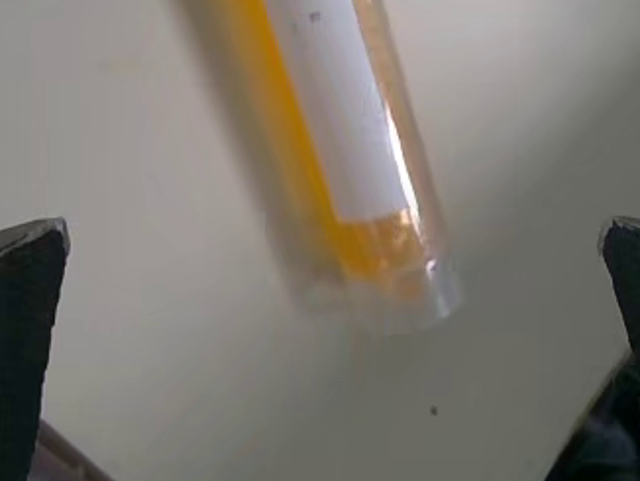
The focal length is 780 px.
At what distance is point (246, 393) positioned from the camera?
0.631ft

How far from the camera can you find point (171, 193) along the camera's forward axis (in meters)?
0.173

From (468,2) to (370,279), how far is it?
8.7 centimetres

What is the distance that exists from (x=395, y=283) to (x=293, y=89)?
0.183 ft

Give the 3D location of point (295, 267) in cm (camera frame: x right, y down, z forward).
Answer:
(-0.6, 0.7, 19.7)

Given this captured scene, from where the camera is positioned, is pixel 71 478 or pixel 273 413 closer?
pixel 71 478

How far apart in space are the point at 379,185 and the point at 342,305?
45mm

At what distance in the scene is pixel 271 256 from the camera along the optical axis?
192 millimetres

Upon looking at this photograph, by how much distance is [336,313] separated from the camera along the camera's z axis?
0.676ft

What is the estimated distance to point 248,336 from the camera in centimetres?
19.1

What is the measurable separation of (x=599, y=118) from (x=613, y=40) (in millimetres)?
27

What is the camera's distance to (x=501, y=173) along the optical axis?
23.6 centimetres

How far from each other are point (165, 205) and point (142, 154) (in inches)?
0.51

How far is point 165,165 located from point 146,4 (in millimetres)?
35

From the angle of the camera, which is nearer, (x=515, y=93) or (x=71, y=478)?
(x=71, y=478)

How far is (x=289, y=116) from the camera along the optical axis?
0.567 ft

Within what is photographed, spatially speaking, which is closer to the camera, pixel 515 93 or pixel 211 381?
pixel 211 381

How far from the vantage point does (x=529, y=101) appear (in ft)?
0.786

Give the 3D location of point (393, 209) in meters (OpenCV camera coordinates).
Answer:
(0.017, -0.007, 0.178)

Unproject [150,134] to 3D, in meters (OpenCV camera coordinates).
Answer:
(-0.037, -0.023, 0.167)

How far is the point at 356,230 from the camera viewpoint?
0.589 feet
